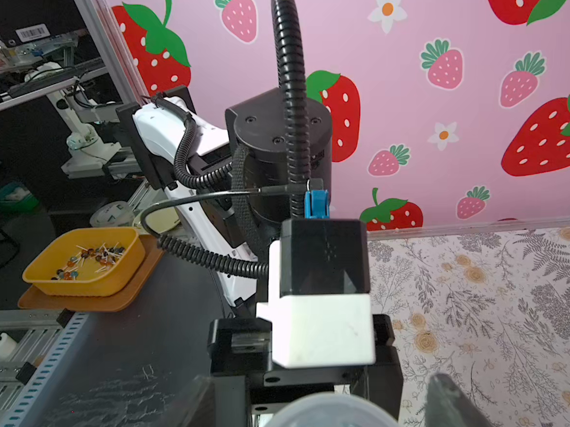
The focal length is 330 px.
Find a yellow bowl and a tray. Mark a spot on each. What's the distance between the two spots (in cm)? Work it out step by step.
Yellow bowl: pixel (93, 282), depth ≈ 70.1 cm
Tray: pixel (32, 300), depth ≈ 75.7 cm
Offset in the image plane ≈ 18.8 cm
Depth offset = 75.7 - 70.1 = 5.6 cm
Distance = √(offset in the image plane² + depth offset²) = √(18.8² + 5.6²) = 19.6 cm
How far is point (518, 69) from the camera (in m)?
0.60
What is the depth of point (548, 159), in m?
0.71
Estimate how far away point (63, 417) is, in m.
0.56
